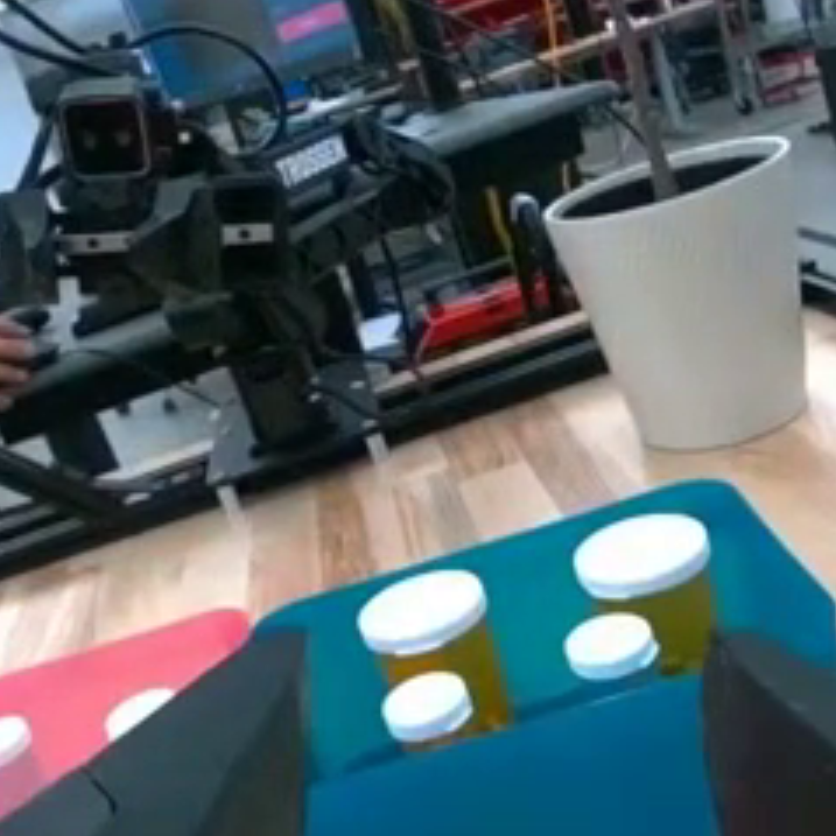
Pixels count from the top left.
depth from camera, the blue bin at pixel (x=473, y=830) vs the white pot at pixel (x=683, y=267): closer
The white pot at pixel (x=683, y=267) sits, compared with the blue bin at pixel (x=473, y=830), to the right in the photo.
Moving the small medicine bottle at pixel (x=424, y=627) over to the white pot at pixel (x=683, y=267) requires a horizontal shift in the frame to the right.
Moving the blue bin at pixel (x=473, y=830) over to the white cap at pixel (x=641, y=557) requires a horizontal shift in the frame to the right.
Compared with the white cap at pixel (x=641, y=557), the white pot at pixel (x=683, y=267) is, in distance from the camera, farther.
